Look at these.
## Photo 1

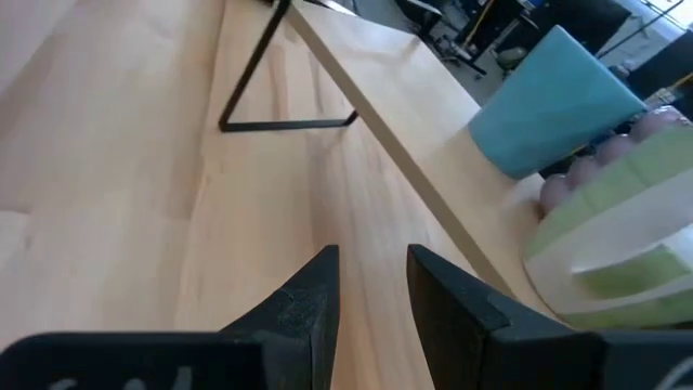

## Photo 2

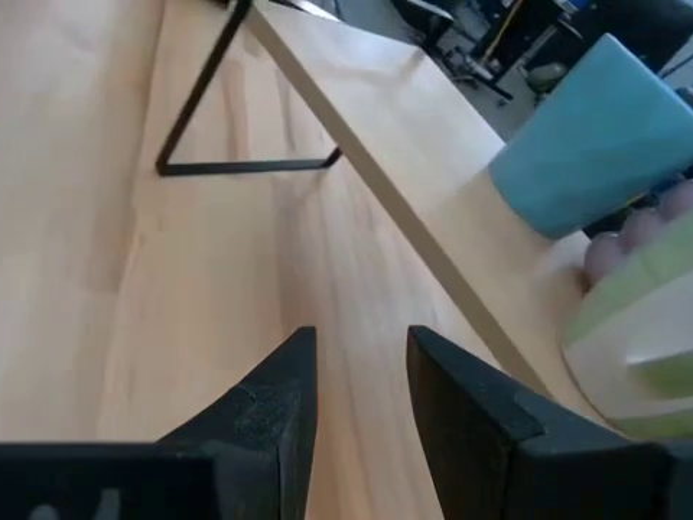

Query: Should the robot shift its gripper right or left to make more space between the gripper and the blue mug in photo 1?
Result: left
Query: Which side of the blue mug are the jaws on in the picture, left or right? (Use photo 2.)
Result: left
